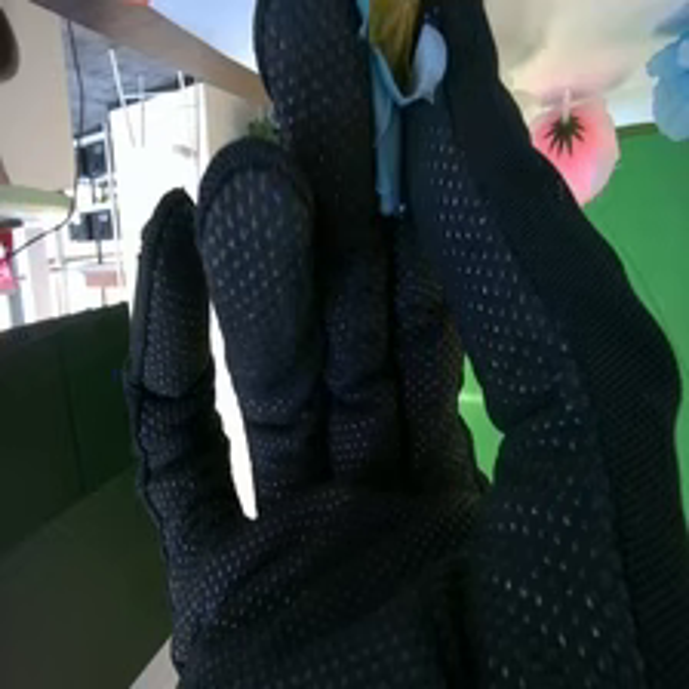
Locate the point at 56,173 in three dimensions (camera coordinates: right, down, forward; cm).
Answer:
(-136.4, -44.4, 161.4)

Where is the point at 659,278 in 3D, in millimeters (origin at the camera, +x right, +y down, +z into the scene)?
(548, -63, 605)

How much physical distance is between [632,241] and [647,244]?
0.072 ft

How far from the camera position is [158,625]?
58.4cm

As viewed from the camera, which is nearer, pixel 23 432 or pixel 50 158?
pixel 23 432

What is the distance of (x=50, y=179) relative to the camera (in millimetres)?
1594

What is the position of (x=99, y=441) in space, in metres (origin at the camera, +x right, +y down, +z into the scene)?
(-0.367, 0.083, 0.511)

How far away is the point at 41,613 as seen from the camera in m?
0.460

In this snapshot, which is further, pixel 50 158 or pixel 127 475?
pixel 50 158

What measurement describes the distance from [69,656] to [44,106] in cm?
173.8

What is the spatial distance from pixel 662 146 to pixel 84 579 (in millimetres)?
1006

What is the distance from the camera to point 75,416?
0.489 metres

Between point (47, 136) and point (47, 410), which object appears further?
point (47, 136)

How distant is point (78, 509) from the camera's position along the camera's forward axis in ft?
1.604

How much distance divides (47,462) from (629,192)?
3.138 ft

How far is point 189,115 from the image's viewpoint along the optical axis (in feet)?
9.394

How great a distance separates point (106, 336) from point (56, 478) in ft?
0.413

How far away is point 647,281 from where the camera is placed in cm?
61.3

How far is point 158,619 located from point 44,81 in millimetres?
1760

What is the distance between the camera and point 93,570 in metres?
0.502

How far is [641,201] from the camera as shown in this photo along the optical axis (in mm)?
612
